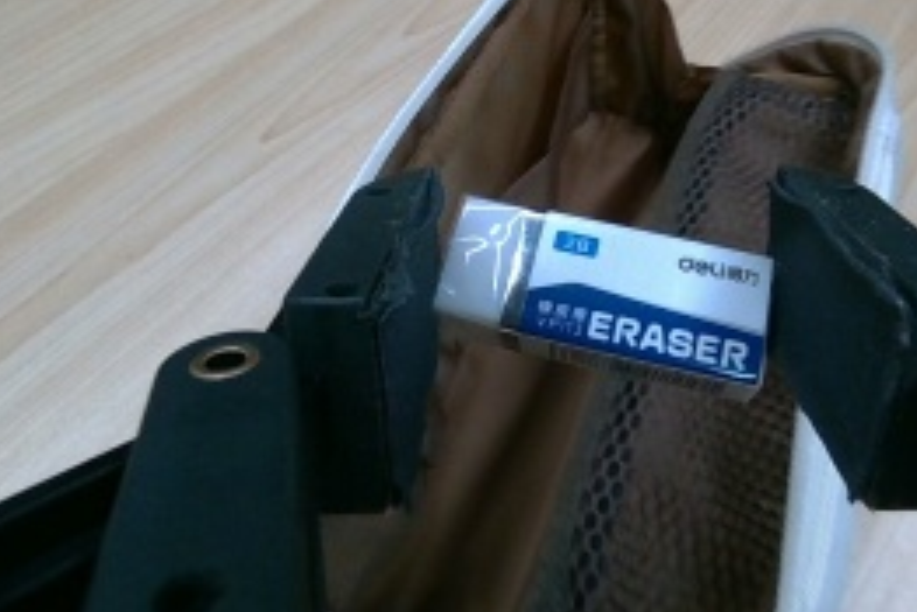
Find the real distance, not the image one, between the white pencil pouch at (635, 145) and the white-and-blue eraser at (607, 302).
0.197 metres.
